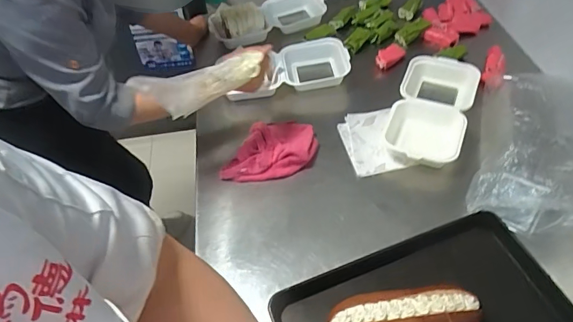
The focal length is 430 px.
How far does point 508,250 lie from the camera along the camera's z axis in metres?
0.617

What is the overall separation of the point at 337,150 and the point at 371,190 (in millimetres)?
99

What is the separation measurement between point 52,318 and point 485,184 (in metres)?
0.666

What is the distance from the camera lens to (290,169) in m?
0.777

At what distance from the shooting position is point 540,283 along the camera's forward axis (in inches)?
23.47

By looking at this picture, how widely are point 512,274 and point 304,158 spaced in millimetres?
379

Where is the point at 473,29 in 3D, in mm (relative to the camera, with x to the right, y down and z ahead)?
(439, -309, 977)

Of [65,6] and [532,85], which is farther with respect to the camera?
[532,85]

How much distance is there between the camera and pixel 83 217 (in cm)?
26.4

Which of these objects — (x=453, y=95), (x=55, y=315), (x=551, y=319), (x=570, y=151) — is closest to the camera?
(x=55, y=315)

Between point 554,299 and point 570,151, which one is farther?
point 570,151

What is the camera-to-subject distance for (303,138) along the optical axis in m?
0.788

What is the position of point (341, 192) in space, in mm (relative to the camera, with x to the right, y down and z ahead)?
(97, 56, 760)

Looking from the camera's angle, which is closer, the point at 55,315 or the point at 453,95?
the point at 55,315

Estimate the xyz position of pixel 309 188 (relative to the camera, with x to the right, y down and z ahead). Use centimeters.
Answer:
(4.1, 4.8, 76.8)

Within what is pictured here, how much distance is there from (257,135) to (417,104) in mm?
322

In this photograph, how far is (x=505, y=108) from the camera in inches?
28.81

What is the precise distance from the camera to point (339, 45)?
35.43 inches

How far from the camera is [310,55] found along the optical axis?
0.903 metres

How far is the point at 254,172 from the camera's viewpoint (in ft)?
2.543

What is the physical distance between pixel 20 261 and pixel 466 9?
1065mm

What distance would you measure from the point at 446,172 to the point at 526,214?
0.139 m

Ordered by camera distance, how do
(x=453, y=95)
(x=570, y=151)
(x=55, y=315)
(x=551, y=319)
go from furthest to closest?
1. (x=453, y=95)
2. (x=570, y=151)
3. (x=551, y=319)
4. (x=55, y=315)
